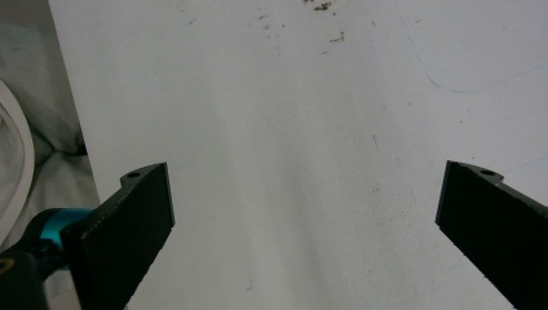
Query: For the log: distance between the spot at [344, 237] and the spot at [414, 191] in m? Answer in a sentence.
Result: The distance of the spot at [344, 237] from the spot at [414, 191] is about 0.069 meters.
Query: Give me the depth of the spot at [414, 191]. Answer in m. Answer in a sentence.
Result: The distance from the camera to the spot at [414, 191] is 0.231 meters.
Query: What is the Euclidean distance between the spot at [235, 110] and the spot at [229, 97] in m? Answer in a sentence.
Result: Measured point to point, the spot at [235, 110] and the spot at [229, 97] are 0.013 meters apart.
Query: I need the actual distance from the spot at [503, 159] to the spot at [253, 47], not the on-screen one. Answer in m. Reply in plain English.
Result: Straight-line distance, the spot at [503, 159] to the spot at [253, 47]: 0.232 meters.
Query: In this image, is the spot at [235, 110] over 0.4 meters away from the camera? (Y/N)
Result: N.
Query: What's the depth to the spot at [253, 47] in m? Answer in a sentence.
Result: The depth of the spot at [253, 47] is 0.250 meters.
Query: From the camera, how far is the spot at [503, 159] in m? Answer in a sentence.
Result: The spot at [503, 159] lies at roughly 0.232 meters from the camera.
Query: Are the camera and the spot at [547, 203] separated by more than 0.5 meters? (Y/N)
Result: N.
